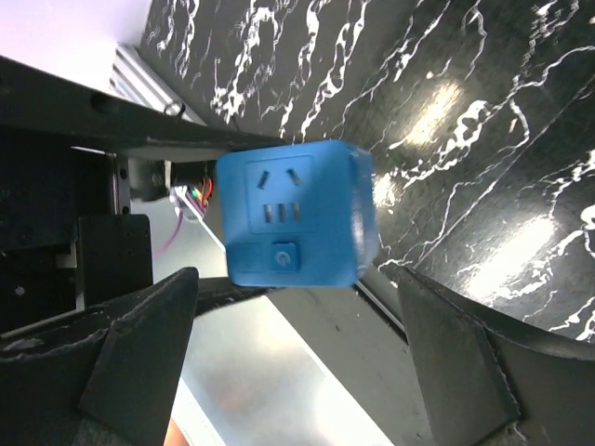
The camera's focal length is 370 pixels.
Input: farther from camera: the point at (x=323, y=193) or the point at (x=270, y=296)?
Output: The point at (x=270, y=296)
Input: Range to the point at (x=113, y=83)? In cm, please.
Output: 70.0 cm
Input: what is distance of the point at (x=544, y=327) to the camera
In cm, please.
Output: 32.8 cm
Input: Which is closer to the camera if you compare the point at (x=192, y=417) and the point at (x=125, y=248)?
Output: The point at (x=125, y=248)
